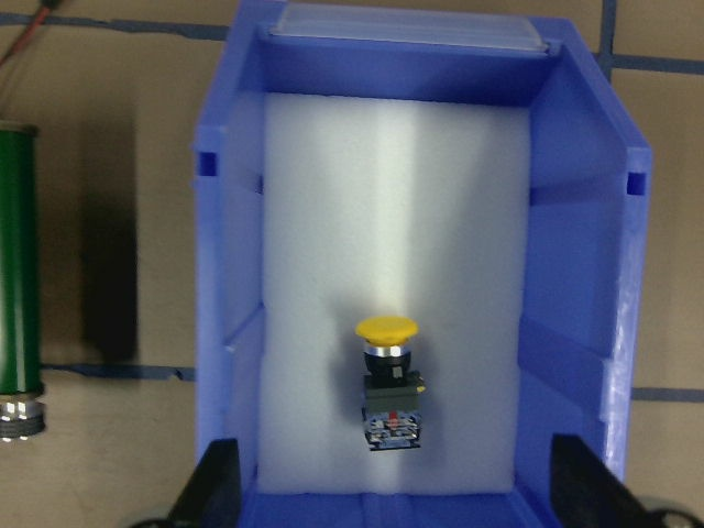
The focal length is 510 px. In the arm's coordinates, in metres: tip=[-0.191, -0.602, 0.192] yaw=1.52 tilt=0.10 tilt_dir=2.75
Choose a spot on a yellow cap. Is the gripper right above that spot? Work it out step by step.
Yellow cap: pixel (389, 330)
Going straight down, the gripper lands at: (365, 353)
Error right in the picture ≈ 0.016 m
Error up in the picture ≈ 0.014 m
Picture right, in the arm's axes = (cos(yaw), sin(yaw)) = (cos(1.52), sin(1.52)) = (0.051, 0.999)
Picture up, in the arm's axes = (-sin(yaw), cos(yaw)) = (-0.999, 0.051)
Move = error right * picture right + error up * picture up = 0.016 * (0.051, 0.999) + 0.014 * (-0.999, 0.051) = (-0.013, 0.017) m
Target = tip + move = (-0.191, -0.602) + (-0.013, 0.017) = (-0.204, -0.585) m
Length of the move = sqrt((-0.013)^2 + 0.017^2) = 0.021 m
Lined up (within 0.02 m)? 0.021 >= 0.02, so no
